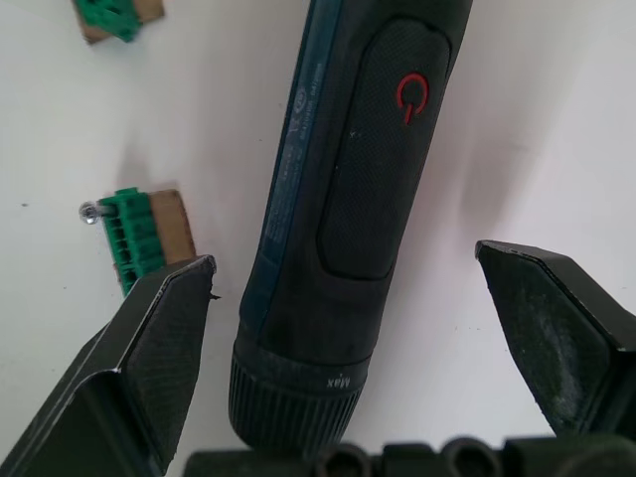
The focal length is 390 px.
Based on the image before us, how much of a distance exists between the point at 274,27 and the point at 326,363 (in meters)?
0.089

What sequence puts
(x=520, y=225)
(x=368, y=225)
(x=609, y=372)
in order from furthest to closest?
(x=520, y=225) → (x=368, y=225) → (x=609, y=372)

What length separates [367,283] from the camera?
0.302ft

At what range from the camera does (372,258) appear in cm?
9.0

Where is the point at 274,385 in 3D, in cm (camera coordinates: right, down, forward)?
(-1.1, 3.6, 9.4)

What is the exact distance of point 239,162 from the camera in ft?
0.382

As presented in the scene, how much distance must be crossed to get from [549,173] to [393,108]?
0.053 meters

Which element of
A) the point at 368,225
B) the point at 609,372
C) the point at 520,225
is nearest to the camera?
the point at 609,372

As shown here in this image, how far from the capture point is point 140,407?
6.3 centimetres

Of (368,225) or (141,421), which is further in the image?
(368,225)

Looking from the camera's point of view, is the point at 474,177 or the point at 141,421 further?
the point at 474,177

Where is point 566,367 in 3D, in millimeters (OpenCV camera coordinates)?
(44, 24, 70)

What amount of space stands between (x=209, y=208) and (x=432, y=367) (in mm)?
81

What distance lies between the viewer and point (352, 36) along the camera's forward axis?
0.253 feet

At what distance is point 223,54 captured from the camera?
0.110 metres

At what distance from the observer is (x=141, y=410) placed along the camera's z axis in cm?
6.3

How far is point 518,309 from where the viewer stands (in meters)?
0.085

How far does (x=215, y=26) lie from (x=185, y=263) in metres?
0.067

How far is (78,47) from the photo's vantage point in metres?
0.118

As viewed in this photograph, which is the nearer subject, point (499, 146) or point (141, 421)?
point (141, 421)

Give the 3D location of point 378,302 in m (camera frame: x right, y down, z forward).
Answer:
(0.014, 0.016, 0.095)

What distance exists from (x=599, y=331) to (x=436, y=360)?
0.173ft

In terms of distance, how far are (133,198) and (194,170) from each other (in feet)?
0.064
